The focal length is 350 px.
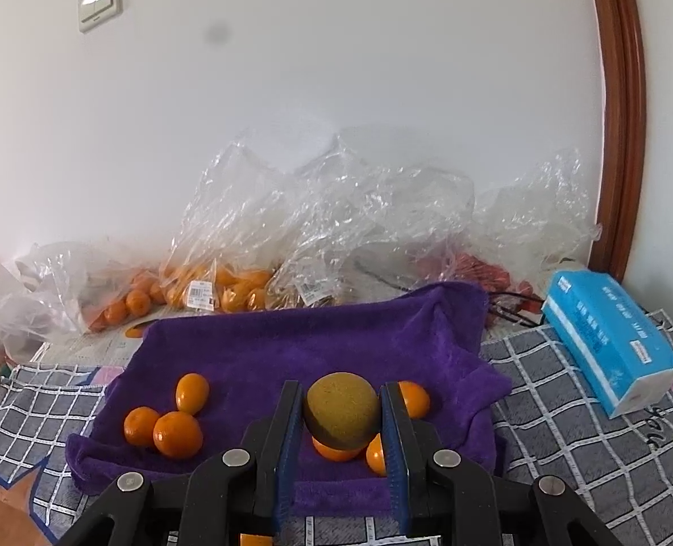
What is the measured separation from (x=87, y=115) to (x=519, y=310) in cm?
69.7

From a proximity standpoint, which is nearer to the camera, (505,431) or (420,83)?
(505,431)

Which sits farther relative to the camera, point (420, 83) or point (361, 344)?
point (420, 83)

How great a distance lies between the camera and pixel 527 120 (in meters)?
0.43

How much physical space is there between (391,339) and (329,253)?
119 millimetres

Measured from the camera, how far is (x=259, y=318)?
0.38 m

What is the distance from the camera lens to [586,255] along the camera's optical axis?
50.5cm

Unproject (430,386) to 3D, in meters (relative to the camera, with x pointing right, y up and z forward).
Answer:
(0.084, -0.101, 0.293)

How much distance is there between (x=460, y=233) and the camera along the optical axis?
343mm

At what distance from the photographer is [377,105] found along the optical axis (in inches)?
17.09

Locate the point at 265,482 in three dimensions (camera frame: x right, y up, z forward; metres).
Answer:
(-0.016, -0.045, 0.065)

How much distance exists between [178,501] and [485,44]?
0.55m

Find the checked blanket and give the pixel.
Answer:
(619, 484)

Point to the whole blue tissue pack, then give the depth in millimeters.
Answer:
(613, 336), 229 millimeters

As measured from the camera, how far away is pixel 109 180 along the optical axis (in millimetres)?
480

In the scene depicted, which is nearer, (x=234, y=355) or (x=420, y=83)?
(x=234, y=355)

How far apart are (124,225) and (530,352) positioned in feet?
2.01

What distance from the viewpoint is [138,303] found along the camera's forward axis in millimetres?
461

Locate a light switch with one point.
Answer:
(99, 1)

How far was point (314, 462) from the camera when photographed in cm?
23.9
